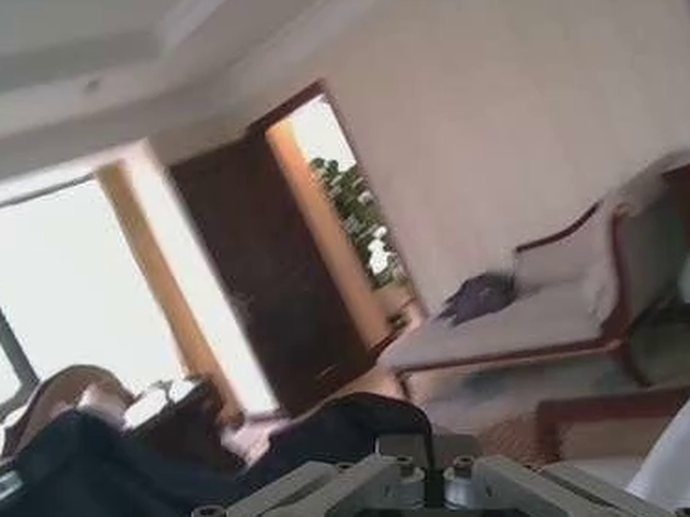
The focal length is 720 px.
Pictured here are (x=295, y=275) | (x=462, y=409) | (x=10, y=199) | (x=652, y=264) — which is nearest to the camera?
(x=652, y=264)

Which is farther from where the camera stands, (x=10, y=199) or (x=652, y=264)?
(x=10, y=199)

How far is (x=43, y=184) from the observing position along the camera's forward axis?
488.4cm

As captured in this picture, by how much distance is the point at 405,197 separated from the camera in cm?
462.7

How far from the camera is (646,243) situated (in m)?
3.04

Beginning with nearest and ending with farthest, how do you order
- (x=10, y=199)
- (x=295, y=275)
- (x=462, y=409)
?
(x=462, y=409)
(x=10, y=199)
(x=295, y=275)

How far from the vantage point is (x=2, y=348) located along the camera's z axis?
4.46m

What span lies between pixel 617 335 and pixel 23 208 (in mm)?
3771

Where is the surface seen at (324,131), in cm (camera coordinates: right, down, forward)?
(-13.8, -89.3, 514.3)

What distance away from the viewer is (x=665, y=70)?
3.26 metres

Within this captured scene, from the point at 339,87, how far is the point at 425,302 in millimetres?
1517

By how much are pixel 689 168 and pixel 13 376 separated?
12.913 ft

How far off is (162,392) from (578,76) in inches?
100.53

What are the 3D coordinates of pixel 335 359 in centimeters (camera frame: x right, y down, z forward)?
(-6.6, 77.4, 548.9)

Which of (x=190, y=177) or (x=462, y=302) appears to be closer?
(x=462, y=302)

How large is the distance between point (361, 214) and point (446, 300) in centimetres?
123.4

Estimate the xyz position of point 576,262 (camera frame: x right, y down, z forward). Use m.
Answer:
(1.246, 0.021, 3.807)

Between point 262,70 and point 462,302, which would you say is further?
point 262,70

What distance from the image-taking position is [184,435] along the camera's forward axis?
3.38 metres

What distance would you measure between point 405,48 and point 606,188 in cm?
141.8

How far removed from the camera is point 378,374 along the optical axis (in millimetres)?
5317

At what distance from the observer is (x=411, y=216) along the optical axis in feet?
15.23

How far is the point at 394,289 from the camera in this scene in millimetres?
5838
